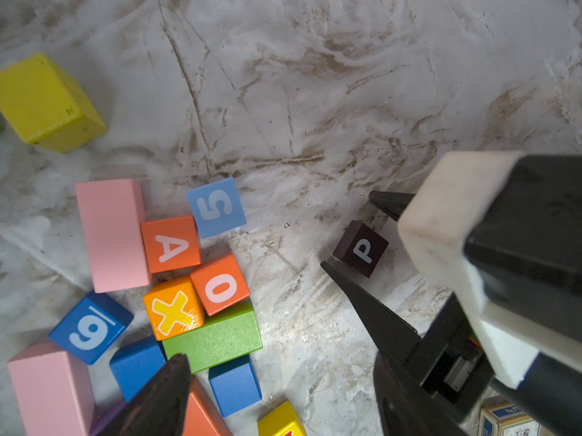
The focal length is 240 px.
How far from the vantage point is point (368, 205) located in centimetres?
19.6

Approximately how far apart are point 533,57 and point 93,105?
0.34 meters

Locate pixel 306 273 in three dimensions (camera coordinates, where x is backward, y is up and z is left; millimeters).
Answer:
(-186, -40, -11)

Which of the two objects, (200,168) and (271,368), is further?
(271,368)

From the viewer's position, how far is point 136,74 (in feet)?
0.48

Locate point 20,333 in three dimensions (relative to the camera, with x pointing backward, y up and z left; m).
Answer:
(-0.139, -0.065, 0.163)

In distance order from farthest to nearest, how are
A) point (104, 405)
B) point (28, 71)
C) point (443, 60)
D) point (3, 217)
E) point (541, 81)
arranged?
point (541, 81) > point (443, 60) > point (104, 405) > point (3, 217) > point (28, 71)

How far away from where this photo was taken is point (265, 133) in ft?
0.56

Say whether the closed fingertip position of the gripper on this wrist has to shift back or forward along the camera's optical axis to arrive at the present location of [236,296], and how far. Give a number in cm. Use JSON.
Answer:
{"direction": "forward", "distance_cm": 6.4}

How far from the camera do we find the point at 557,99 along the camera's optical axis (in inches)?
9.44

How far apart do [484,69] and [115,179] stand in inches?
11.32

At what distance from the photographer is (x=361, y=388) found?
20.8 centimetres

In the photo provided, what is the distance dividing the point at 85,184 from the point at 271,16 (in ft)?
0.49

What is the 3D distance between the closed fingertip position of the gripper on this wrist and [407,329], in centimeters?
7.0

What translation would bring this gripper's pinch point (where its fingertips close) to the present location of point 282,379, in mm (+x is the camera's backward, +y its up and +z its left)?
(-94, -65, 3)

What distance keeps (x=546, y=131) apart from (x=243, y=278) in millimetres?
301

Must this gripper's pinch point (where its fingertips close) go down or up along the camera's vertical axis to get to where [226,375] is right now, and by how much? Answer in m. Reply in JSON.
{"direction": "down", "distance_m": 0.045}

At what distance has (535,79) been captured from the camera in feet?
0.76

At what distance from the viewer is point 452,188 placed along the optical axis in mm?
68

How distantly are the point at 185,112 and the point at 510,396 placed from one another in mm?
224

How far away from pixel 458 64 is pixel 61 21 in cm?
27.2

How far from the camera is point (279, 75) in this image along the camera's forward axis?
0.556ft

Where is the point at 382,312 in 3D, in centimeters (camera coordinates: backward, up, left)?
(-13.6, -4.9, -5.0)

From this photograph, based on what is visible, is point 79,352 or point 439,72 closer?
point 79,352

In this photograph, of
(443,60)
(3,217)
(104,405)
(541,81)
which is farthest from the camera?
(541,81)

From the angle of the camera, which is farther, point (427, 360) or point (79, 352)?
point (79, 352)

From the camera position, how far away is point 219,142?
0.16 metres
